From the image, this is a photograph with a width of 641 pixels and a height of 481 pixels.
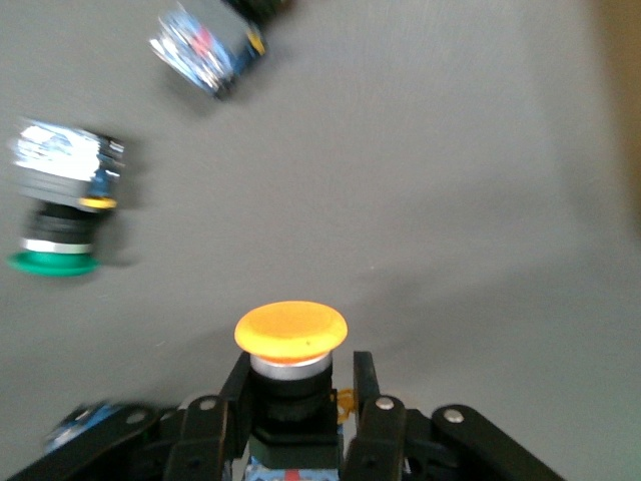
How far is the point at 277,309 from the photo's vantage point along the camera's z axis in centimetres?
14.9

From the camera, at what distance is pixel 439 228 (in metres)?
0.237

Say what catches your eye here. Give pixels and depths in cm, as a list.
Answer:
- yellow button [291, 333]: 13.0 cm

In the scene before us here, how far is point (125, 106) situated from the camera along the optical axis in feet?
0.699

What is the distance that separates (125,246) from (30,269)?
4.8 cm

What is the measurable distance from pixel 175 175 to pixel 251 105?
0.059 metres

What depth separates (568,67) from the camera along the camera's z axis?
0.221 m

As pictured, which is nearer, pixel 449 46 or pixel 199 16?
pixel 199 16

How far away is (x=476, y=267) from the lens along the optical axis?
24.4 centimetres

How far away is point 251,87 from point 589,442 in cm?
33.1

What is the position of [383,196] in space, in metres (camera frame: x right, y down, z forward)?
(0.036, -0.027, 0.231)

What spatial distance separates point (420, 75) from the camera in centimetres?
21.8

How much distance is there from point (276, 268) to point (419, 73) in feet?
0.457

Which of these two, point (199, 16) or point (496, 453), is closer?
point (496, 453)

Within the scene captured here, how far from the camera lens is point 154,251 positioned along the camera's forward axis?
0.231 m

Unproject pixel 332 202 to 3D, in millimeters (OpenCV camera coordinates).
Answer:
(5, -23, 230)

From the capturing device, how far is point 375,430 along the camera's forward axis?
0.335ft
